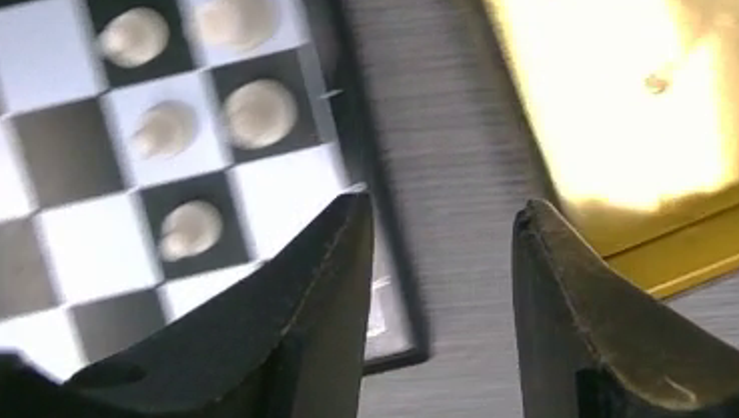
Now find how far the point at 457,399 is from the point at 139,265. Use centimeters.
Around 11.6 cm.
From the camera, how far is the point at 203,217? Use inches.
Around 11.0 in.
